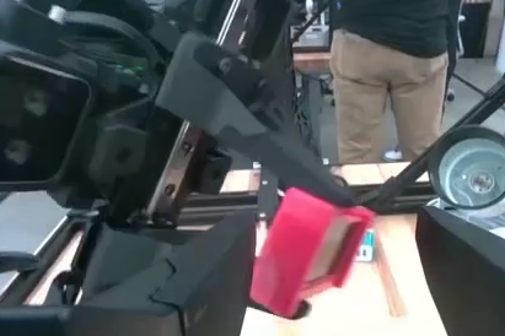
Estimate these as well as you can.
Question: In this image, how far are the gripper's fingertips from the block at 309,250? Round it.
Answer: Right now, the block at 309,250 is 1 centimetre from the gripper tips.

